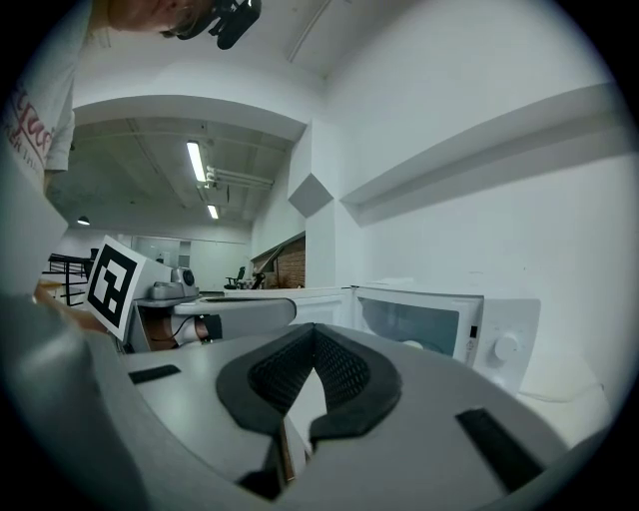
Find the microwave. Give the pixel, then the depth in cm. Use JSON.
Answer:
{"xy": [429, 322], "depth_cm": 45.1}

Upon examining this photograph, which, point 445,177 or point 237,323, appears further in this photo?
point 445,177

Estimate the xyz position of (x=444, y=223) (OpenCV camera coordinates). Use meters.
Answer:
(0.514, -0.113, 0.504)

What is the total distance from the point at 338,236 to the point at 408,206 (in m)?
0.40

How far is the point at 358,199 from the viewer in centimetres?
86.9

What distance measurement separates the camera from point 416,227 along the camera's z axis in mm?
615

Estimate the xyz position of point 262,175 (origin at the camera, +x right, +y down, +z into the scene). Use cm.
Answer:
(-129.2, -173.1, 312.1)

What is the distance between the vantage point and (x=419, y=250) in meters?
0.60

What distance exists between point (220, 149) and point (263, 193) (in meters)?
1.57

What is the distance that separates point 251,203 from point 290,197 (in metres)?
3.84

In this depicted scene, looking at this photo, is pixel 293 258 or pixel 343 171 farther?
pixel 293 258

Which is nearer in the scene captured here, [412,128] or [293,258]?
[412,128]

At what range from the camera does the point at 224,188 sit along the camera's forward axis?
3178 mm

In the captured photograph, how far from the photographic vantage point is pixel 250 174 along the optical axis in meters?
3.07

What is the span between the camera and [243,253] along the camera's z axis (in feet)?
17.71

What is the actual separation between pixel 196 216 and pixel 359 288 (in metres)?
6.59

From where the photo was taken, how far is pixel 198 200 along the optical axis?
4381 millimetres

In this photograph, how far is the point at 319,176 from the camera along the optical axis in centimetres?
84.7
